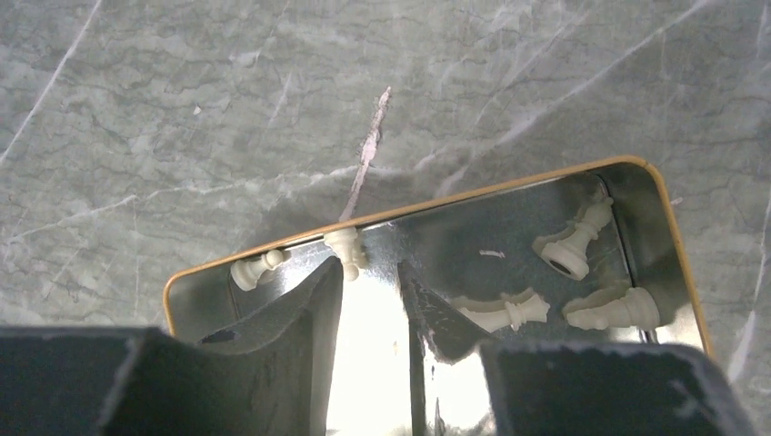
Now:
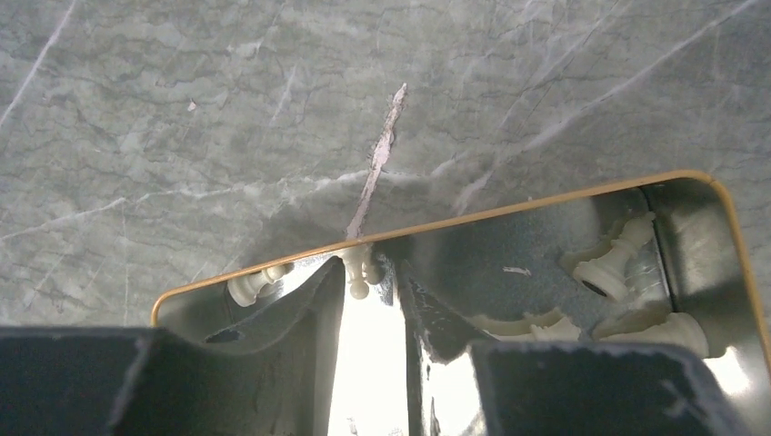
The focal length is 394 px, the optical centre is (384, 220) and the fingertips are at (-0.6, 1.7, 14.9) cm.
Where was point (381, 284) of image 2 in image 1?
[370, 268]
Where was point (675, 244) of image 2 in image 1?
[632, 227]
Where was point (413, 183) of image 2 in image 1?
[398, 177]
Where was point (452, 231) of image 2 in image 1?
[433, 214]
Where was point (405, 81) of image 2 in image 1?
[390, 84]
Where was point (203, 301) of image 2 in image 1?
[208, 284]
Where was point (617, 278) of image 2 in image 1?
[579, 257]
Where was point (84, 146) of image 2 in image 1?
[98, 148]
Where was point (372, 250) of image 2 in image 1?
[362, 238]
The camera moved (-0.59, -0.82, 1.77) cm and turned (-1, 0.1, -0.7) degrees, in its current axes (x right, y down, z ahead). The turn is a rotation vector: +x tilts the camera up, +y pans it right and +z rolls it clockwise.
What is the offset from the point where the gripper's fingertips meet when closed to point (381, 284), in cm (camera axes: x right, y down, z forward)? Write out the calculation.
Same point in image 1: (370, 268)
Lens distortion: small
With the camera's turn undone = (370, 268) rotated by (1, -0.1, 0.7) degrees = (369, 261)
Disparity in y = 261 - 284 = -23 px
Pixels from centre = 261 - 220 = 41 px
Depth = (focal length · move down - pixels from centre · move ahead) / disparity = (394 · (-0.82) - 41 · 1.77) / (-23) = (-323.08 - 72.57) / (-23) = -395.65 / (-23) = 17.2 cm
Right of the camera = (x - centre x) · depth / focal length = (381 - 384) · 17.2 / 394 = -0.1 cm
Down from the camera = (y - centre y) · depth / focal length = (284 - 220) · 17.2 / 394 = 2.8 cm
From the fingertips = (right, down, depth) - fingertips = (-0.1, 2.8, 17.2) - (-0.6, 1.7, 14.9) = (0.5, 1.1, 2.3) cm
Between the fingers? no
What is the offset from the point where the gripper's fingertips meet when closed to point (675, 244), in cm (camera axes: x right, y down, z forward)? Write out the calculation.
Same point in image 1: (632, 227)
Lens distortion: small
With the camera's turn undone = (632, 227) rotated by (1, -0.1, 0.7) degrees = (631, 223)
Disparity in x = 631 - 675 = -44 px
Pixels from centre = 631 - 384 = 247 px
Depth = (focal length · move right - pixels from centre · move ahead) / disparity = (394 · (-0.59) - 247 · 1.77) / (-44) = (-232.46 - 437.19) / (-44) = -669.65 / (-44) = 15.2 cm
Right of the camera ≈ 11.4 cm
Down from the camera ≈ 0.9 cm
From the fingertips = (right, down, depth) - fingertips = (11.4, 0.9, 15.2) - (-0.6, 1.7, 14.9) = (12.0, -0.8, 0.3) cm
Between the fingers? no
